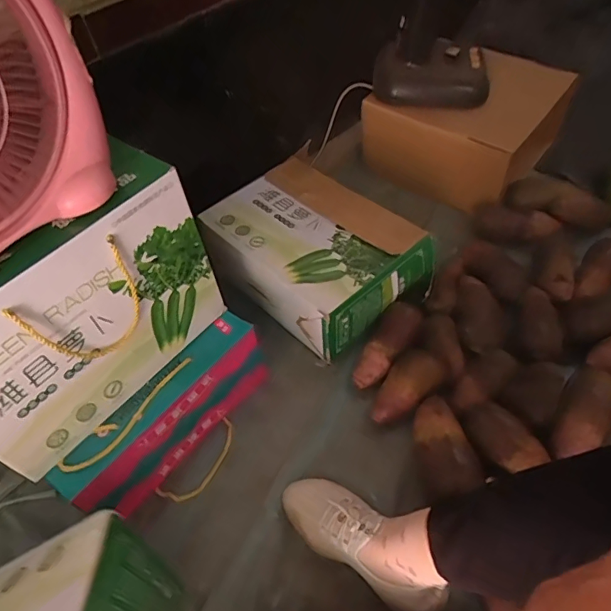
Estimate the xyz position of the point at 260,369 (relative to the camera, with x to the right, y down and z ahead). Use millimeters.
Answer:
(-79, 111, 828)

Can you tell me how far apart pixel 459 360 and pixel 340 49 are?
2.284 feet

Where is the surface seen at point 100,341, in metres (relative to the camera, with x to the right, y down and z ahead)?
(-0.254, 0.045, 0.591)

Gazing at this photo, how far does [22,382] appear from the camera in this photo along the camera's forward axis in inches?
20.90

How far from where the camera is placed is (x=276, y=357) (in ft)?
2.785

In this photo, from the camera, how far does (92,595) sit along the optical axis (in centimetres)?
41.1

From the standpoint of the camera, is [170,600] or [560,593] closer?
[560,593]

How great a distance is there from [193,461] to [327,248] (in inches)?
16.56

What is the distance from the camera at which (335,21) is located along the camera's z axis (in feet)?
3.163

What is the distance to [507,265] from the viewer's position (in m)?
0.894

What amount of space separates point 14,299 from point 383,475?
1.795 feet

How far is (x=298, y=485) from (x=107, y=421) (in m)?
0.286

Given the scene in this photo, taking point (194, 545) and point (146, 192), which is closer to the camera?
point (146, 192)

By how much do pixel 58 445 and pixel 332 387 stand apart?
0.421m

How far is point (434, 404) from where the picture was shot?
0.729 metres

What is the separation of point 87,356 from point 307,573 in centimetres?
40.4

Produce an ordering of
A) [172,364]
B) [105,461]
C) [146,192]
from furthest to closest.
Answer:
[172,364], [105,461], [146,192]

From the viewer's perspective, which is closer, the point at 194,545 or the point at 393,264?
the point at 194,545

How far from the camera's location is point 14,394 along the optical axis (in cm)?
52.9

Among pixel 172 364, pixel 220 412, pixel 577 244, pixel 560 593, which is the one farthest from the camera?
pixel 577 244

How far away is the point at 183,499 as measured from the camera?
0.700 m

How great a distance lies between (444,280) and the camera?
34.56 inches

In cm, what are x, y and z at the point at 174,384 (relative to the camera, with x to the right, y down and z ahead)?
(-19.0, 11.4, 69.2)
